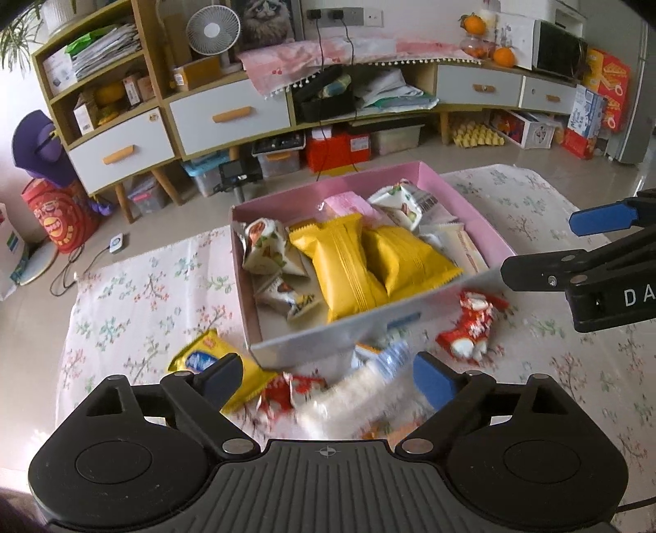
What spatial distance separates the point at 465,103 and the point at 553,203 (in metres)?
0.871

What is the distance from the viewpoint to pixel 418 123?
3.436 ft

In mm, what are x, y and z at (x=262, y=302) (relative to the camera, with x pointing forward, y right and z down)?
(291, -64, 19)

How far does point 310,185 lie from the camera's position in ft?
1.173

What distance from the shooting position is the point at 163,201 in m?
1.012

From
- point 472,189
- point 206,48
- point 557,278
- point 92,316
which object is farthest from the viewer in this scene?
point 206,48

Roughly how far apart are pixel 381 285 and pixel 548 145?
160.5 cm

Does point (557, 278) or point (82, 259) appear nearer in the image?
point (557, 278)

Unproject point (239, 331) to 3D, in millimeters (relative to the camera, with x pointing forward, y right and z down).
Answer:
(286, -87, 47)

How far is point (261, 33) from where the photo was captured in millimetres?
827

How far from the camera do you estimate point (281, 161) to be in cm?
103.8

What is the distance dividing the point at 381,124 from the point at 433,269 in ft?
3.103

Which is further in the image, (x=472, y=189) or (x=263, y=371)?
(x=472, y=189)

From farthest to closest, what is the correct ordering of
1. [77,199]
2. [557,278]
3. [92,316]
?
[77,199]
[92,316]
[557,278]

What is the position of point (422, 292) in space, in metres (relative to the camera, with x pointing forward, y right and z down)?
(0.234, 0.074, 0.008)

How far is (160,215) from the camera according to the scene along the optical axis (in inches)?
39.67

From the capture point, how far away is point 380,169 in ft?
1.193

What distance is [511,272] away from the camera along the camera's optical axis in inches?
5.48

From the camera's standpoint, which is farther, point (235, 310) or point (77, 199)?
point (77, 199)

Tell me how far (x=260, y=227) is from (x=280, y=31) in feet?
3.406

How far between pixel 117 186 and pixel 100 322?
0.832 metres

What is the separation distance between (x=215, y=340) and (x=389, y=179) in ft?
0.929

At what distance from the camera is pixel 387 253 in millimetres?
261
